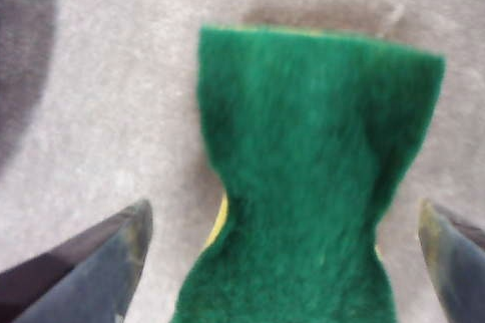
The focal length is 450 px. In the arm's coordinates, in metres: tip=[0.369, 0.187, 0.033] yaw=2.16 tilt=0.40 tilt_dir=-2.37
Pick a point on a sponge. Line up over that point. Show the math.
Sponge: at (315, 117)
Going straight down, the gripper lands at: (290, 200)
Offset right in the image ≈ 0.008 m
Offset up in the image ≈ 0.027 m
Image right, in the arm's axes = (cos(yaw), sin(yaw)) = (cos(2.16), sin(2.16)) = (-0.556, 0.831)
Image up, in the arm's axes = (-sin(yaw), cos(yaw)) = (-0.831, -0.556)
Move = offset right · image right + offset up · image up = 0.008 · (-0.556, 0.831) + 0.027 · (-0.831, -0.556) = (-0.027, -0.008) m
New position = tip + move = (0.369, 0.187) + (-0.027, -0.008) = (0.342, 0.179) m
Distance to move = √((-0.027)² + (-0.008)²) = 0.028 m
Lined up before moving (within 0.02 m)? 0.028 ≥ 0.02, so no
